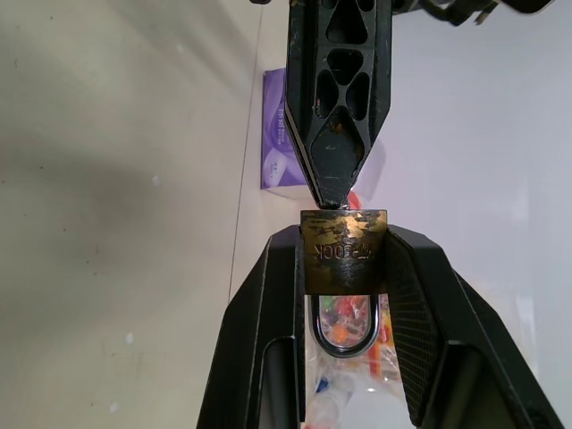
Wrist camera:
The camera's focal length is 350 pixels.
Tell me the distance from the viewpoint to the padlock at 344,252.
Approx. 9.6 cm.

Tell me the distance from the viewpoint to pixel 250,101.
Approx. 36.9 cm.

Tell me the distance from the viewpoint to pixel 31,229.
Approx. 14.8 cm.

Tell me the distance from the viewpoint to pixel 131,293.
Approx. 19.9 cm.

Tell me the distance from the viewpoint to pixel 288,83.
Approx. 9.4 cm.

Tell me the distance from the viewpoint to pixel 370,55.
Approx. 9.0 cm.

